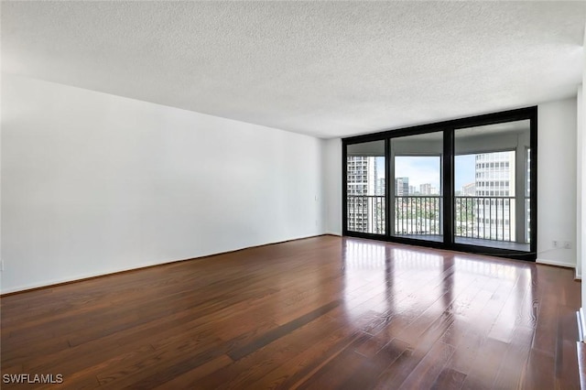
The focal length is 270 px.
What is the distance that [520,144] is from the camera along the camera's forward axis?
5.31m

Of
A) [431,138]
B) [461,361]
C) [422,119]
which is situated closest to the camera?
[461,361]

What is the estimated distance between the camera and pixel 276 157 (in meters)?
5.66

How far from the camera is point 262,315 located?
2.39m

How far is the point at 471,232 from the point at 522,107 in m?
2.84

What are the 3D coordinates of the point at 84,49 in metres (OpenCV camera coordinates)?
(-1.82, -1.27, 2.39)

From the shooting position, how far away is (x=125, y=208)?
3.70 metres

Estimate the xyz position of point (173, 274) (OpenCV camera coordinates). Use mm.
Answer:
(-1571, 1041, 3596)

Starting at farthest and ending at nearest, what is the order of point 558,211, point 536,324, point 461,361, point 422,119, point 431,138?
point 431,138, point 422,119, point 558,211, point 536,324, point 461,361

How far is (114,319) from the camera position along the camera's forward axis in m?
2.33

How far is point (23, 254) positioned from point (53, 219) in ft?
1.44

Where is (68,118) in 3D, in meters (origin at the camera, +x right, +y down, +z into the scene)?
(-2.68, -0.91, 3.26)

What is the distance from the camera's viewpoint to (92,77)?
2.99 metres

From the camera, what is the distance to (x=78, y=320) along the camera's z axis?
7.60ft

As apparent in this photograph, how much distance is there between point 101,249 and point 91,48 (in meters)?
2.37

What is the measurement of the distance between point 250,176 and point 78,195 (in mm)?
2613

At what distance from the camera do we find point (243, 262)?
4.18 m

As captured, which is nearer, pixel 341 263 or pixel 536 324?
pixel 536 324

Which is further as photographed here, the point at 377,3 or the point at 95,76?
the point at 95,76

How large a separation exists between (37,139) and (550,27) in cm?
495

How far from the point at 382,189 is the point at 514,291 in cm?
346

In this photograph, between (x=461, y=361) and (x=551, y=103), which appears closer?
(x=461, y=361)

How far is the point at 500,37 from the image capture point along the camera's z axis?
218 cm
